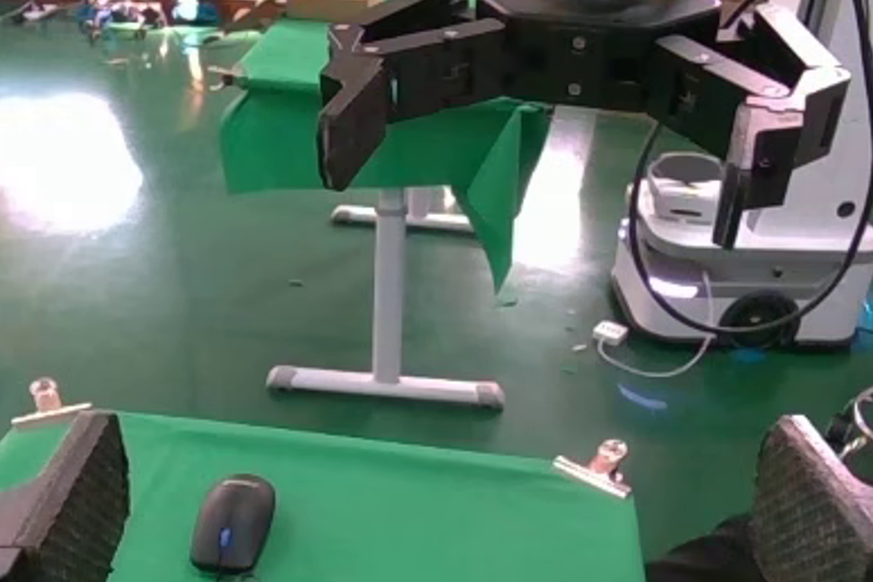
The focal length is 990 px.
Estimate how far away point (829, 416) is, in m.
2.302
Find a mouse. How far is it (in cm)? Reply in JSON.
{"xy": [235, 508], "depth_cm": 79.6}
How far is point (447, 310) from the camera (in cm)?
265.5
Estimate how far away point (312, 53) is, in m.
1.869
